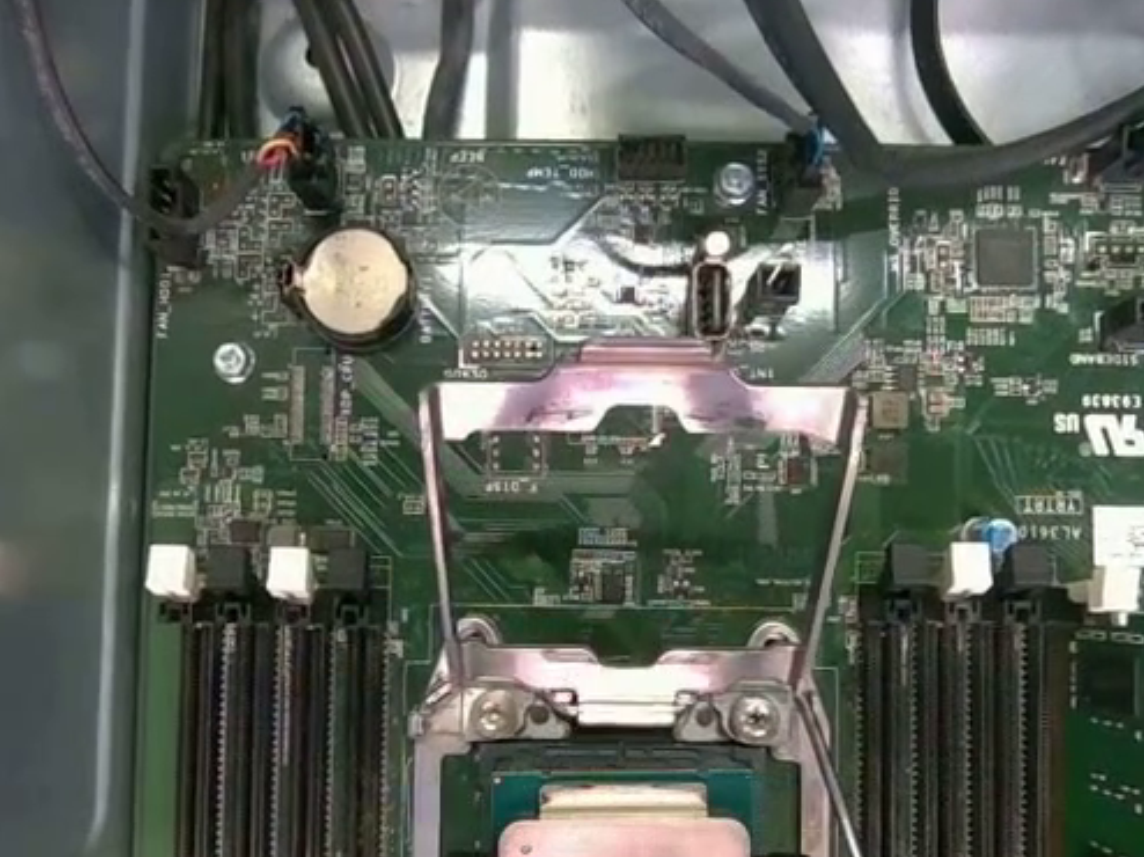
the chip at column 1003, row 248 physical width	1.2 centimetres.
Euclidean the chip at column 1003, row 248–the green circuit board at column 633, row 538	9.0 centimetres.
